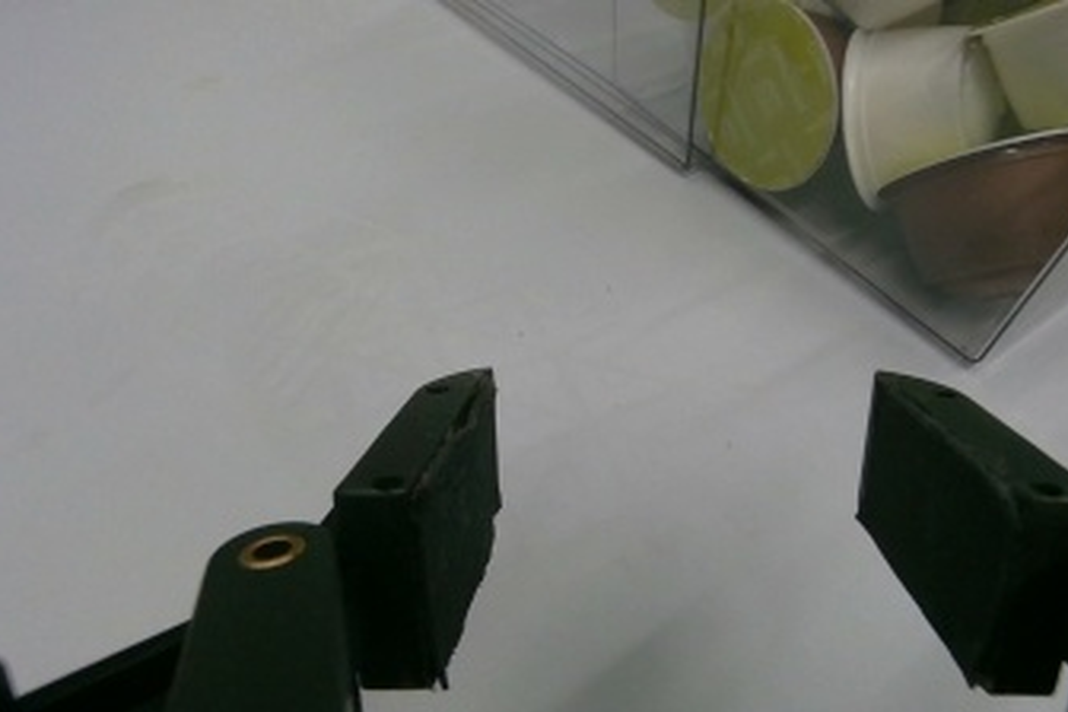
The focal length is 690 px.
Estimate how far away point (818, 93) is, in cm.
22.4
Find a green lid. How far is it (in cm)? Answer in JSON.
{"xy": [767, 87], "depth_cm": 23.8}
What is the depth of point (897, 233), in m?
0.229
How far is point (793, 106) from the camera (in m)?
0.233
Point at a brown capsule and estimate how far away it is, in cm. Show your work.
Pixel: (996, 198)
Endpoints: (985, 151), (1028, 281)
Apparent size = √((1028 - 985)² + (281 - 151)²) = 137 px
Physical size ≈ 4.1 cm
Depth = focal length × physical size / apparent size = 690 × 4.1 / 137 = 20.6 cm
